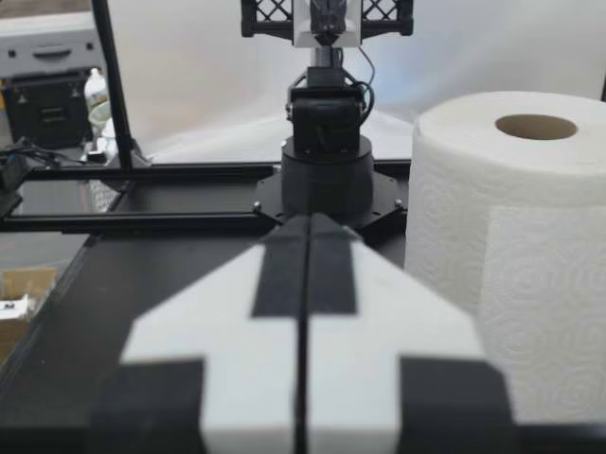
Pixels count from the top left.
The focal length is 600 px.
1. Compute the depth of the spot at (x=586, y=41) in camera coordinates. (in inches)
39.4 inches.
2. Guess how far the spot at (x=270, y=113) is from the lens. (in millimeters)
1093 millimeters.
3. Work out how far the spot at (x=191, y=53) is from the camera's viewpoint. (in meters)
0.992 meters.
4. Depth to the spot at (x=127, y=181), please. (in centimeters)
98.1 centimeters.
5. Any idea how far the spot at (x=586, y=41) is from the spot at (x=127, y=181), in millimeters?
794 millimeters.
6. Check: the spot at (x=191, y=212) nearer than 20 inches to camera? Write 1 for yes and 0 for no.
0
